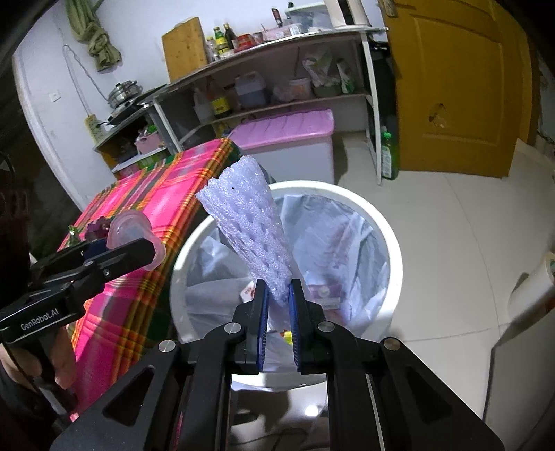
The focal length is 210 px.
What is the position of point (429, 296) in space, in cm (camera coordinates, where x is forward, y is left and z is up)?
(53.9, -49.8, -20.4)

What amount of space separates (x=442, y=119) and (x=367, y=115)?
0.504 meters

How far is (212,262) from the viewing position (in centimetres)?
26.9

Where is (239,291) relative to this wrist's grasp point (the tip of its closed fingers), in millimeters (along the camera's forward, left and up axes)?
(170, 54, -49)

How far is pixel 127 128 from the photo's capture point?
1.084 metres

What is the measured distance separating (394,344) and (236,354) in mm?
58

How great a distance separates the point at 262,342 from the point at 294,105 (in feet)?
3.955

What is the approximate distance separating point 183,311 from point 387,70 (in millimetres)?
1164

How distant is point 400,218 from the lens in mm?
774

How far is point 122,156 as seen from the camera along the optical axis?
1.199 meters

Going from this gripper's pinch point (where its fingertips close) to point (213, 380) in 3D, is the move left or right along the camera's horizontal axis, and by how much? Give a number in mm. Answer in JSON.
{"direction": "left", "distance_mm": 19}

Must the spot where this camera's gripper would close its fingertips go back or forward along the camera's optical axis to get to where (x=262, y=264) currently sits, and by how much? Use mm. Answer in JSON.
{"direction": "back", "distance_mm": 24}

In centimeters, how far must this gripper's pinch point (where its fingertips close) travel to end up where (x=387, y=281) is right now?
10.2

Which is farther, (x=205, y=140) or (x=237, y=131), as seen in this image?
(x=205, y=140)

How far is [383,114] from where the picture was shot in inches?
31.97

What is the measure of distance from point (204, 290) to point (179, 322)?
6.4 centimetres

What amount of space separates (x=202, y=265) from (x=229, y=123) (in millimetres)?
1214

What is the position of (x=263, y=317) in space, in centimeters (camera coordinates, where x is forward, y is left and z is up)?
(8.5, 0.6, -3.5)

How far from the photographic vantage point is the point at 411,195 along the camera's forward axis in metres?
0.832

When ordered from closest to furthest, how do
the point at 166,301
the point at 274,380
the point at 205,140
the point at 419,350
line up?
1. the point at 274,380
2. the point at 166,301
3. the point at 419,350
4. the point at 205,140

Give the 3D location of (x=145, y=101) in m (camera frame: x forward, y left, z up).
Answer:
(0.796, 0.683, 0.686)

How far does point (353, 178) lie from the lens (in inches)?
40.20

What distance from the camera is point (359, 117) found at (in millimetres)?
1110

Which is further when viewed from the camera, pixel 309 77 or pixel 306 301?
pixel 309 77

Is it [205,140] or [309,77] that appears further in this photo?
[205,140]

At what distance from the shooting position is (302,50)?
2.802ft

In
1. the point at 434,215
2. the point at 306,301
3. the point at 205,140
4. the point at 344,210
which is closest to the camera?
the point at 306,301
